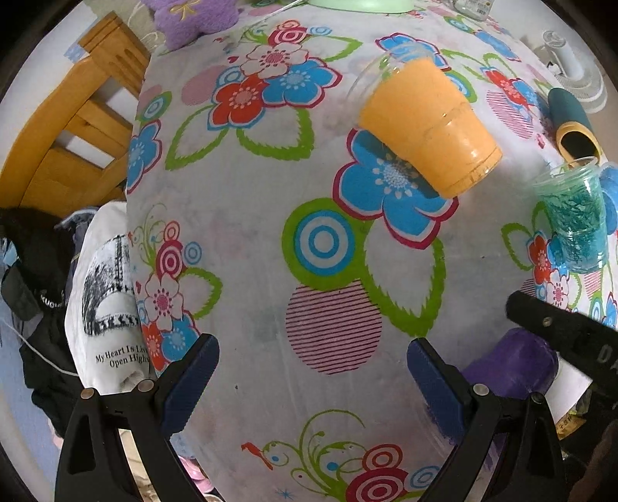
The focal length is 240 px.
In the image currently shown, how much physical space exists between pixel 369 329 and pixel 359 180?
0.095 meters

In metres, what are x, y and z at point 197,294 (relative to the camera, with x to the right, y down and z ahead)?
(-0.079, 0.017, 0.151)

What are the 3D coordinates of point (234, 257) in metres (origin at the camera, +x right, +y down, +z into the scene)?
(-0.050, -0.008, 0.150)

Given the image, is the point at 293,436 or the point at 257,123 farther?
the point at 257,123

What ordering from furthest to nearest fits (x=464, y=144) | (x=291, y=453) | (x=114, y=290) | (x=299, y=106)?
(x=114, y=290) → (x=299, y=106) → (x=291, y=453) → (x=464, y=144)

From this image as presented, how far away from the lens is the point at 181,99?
175 millimetres

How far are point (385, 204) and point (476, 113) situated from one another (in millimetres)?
143

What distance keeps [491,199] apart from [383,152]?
3.54 inches

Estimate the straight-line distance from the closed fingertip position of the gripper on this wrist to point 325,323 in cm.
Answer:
1.3

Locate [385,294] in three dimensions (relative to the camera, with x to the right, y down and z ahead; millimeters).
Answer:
(45, 15, 138)

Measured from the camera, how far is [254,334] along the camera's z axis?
0.472 ft

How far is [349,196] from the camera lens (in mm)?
146

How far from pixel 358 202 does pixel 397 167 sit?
0.131ft

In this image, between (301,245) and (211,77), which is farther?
(211,77)

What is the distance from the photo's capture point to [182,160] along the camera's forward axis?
16.4cm

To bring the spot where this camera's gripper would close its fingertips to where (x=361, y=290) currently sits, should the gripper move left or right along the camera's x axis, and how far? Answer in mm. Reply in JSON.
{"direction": "right", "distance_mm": 30}

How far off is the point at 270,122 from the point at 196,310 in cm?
15.1

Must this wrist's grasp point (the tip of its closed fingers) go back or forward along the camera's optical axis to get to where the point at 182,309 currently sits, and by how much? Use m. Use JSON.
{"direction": "forward", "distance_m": 0.020}

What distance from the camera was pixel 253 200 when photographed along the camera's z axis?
15.2 centimetres

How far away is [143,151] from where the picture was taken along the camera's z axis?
172 mm

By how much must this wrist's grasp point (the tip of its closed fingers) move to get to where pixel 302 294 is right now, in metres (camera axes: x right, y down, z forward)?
(-0.005, -0.019, 0.012)

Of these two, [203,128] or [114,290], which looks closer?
[203,128]

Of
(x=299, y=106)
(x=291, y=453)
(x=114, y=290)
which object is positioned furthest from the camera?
(x=114, y=290)

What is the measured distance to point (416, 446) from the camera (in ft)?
0.406

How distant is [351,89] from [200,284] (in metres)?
0.194

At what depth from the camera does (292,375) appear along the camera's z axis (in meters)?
0.139

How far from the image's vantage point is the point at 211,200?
15.6cm
